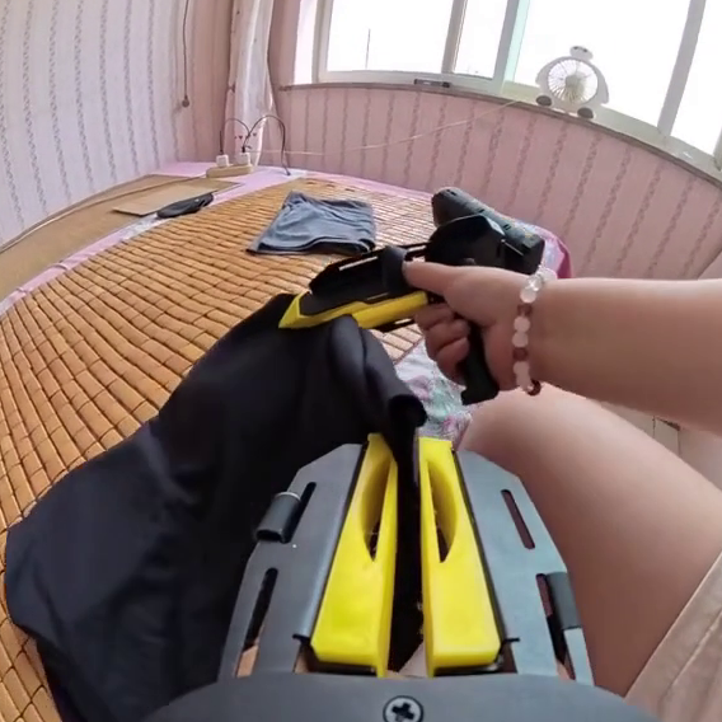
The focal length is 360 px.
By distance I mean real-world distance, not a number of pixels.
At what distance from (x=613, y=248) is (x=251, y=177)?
1.698 meters

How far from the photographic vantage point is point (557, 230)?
157.2cm

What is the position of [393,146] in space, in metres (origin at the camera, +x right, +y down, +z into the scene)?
(0.139, -1.202, 1.843)

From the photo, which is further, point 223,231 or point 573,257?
point 573,257

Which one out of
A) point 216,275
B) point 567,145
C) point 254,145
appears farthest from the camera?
point 254,145

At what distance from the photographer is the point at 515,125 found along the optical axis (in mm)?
1426

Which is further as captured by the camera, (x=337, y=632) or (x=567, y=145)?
(x=567, y=145)

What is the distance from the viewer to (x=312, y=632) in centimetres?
5.6

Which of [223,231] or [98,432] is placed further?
[223,231]

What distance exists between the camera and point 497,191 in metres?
1.661

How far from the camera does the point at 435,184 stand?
1819 millimetres

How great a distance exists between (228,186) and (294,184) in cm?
29.5

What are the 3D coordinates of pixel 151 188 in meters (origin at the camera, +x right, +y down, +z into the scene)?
(-1.010, -0.854, 1.505)

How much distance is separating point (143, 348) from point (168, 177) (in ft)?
5.304

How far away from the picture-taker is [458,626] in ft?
0.176

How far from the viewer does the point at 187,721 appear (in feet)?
0.114

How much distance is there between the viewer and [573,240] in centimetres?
154.9

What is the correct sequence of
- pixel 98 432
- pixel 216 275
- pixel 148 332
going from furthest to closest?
pixel 216 275 > pixel 148 332 > pixel 98 432

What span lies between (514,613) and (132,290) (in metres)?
0.860

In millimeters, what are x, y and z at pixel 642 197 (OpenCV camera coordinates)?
(1206, -814, 1226)

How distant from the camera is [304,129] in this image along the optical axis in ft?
6.783

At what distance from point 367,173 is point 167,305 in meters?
1.735

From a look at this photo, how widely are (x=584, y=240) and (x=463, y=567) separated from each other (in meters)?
1.910
